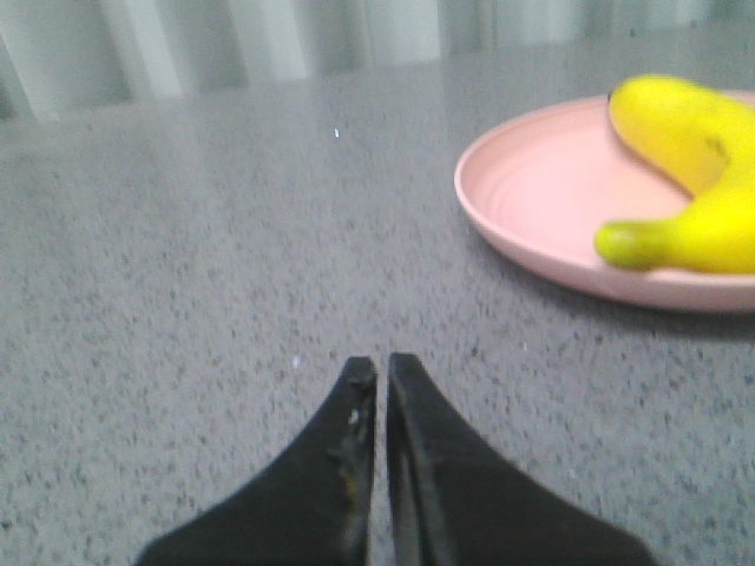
**State the lateral offset of the banana with respect to the gripper tips.**
right by 15cm

**How far are you from the plate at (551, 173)? Measure from the fingertips.**
about 25cm

**how far forward along the tool axis is the banana relative to the finger tips**
about 18cm

